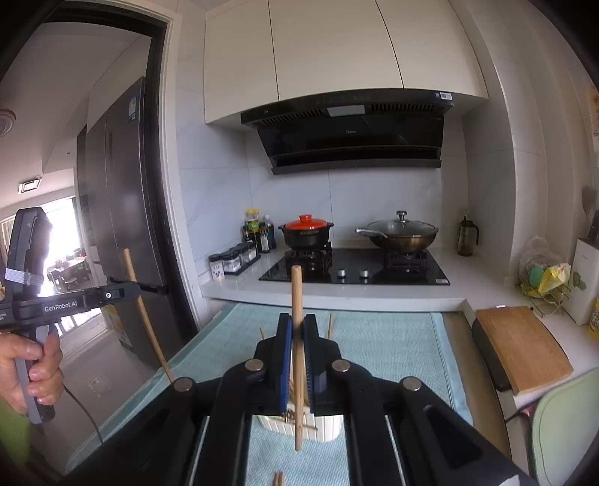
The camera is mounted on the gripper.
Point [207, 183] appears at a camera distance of 98 centimeters.
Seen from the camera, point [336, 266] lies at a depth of 101 centimeters.
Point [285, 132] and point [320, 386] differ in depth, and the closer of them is point [320, 386].
